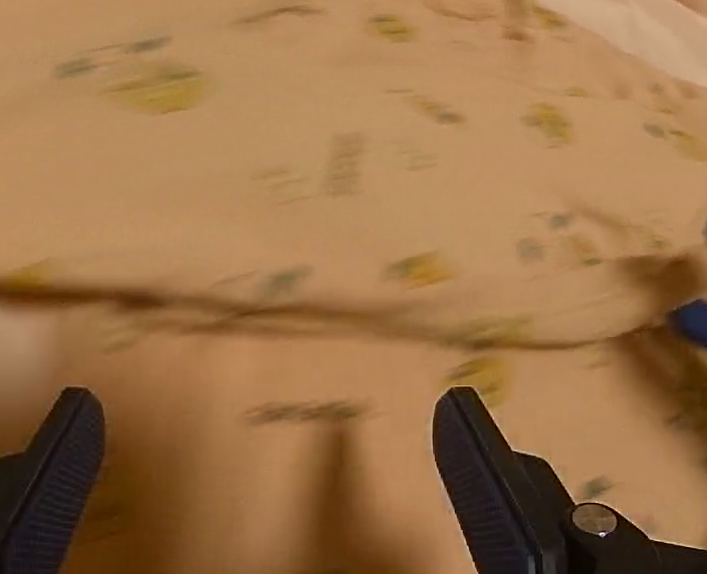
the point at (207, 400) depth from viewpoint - 6 inches
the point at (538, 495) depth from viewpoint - 3 inches
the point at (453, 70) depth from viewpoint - 10 inches
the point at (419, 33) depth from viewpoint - 10 inches
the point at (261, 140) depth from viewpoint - 8 inches
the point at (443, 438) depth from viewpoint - 4 inches
